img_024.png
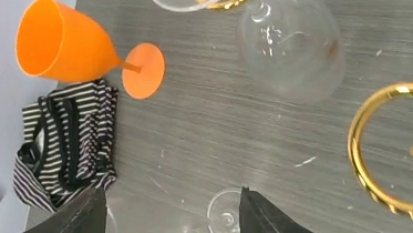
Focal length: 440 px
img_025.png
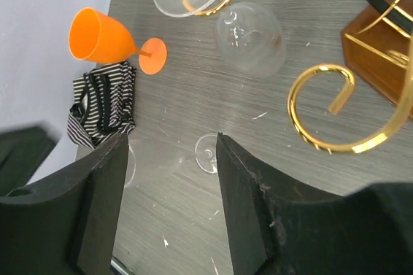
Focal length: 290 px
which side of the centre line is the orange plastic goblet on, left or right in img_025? left
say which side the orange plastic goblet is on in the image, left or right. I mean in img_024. left
